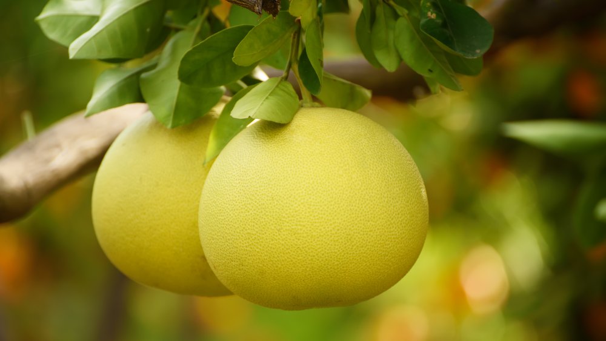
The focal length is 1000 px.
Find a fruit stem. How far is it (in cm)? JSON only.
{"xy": [296, 66], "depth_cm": 74.0}
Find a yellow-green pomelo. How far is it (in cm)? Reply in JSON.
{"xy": [314, 211], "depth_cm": 65.4}
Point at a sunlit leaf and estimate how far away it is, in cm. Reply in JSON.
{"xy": [175, 91], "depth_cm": 76.2}
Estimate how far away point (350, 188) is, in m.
0.662
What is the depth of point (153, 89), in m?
0.780
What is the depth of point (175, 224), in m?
0.749
